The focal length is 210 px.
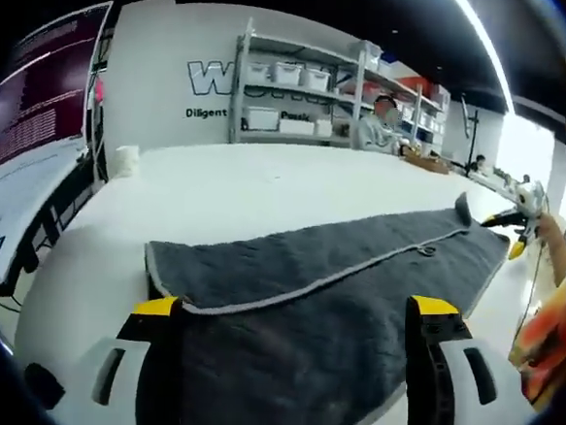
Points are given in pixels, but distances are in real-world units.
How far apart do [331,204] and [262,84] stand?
6.512ft

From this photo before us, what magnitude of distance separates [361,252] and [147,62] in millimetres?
2861

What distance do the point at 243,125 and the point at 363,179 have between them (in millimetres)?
2038

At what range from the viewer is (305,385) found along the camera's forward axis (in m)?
0.11

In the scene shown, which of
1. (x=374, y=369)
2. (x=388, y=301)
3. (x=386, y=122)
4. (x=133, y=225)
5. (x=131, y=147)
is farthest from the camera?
(x=386, y=122)

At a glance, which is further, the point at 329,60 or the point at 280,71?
the point at 329,60

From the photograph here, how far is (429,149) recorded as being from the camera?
3.60 meters

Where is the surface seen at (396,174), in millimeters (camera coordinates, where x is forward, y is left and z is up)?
(773, -481, 163)

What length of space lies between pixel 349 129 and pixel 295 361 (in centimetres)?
318.2

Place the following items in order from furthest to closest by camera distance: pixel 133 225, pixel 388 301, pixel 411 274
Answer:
pixel 133 225
pixel 411 274
pixel 388 301

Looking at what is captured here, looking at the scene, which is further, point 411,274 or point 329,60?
point 329,60

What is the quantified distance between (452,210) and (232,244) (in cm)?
56.9

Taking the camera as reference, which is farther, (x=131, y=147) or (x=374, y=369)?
(x=131, y=147)

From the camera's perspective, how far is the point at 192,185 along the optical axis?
0.44 metres

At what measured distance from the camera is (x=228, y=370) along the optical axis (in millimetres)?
113

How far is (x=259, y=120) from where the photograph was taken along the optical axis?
2237 millimetres

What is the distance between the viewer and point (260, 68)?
1865mm

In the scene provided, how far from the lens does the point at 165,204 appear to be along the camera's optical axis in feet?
1.12

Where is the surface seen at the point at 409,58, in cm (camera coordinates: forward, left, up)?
(267.2, -247.9, 309.2)

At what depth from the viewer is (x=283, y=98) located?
2.55 metres

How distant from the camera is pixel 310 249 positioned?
26.0cm

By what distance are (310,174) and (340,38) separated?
3.22 metres

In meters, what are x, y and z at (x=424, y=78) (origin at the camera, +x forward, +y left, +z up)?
(3.260, -3.339, 3.225)
